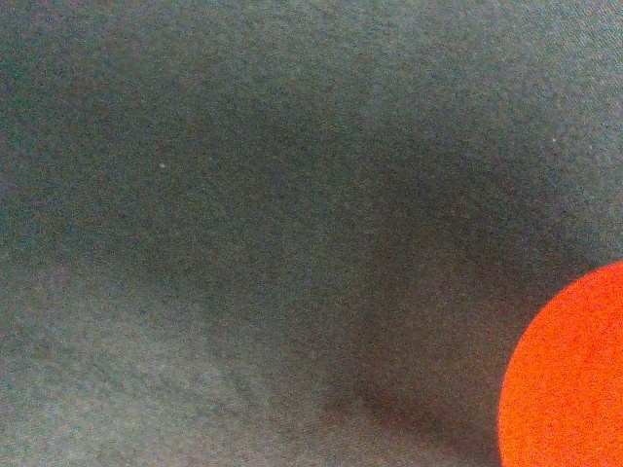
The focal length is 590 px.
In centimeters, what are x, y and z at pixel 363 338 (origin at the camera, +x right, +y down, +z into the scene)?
(1.2, 2.4, 13.7)

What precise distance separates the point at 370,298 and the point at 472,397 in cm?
3.2

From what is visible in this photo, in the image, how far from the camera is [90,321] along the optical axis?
0.139 metres

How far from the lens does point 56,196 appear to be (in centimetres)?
13.9

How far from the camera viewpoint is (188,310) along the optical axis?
0.454 ft

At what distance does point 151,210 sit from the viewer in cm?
13.9

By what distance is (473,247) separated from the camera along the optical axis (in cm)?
13.7

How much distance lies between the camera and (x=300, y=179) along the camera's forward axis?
0.452ft

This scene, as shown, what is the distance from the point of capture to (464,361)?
137 mm

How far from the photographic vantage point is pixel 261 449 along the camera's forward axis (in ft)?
0.452

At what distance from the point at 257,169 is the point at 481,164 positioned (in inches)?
2.04

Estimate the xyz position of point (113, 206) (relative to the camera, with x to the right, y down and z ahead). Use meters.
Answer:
(-0.047, -0.006, 0.139)

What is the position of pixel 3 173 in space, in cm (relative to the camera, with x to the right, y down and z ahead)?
(-7.2, -1.4, 13.9)

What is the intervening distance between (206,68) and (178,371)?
0.071 metres

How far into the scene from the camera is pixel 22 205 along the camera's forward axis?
0.139m

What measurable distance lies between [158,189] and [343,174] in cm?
4.3

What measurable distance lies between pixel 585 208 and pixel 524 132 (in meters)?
0.022
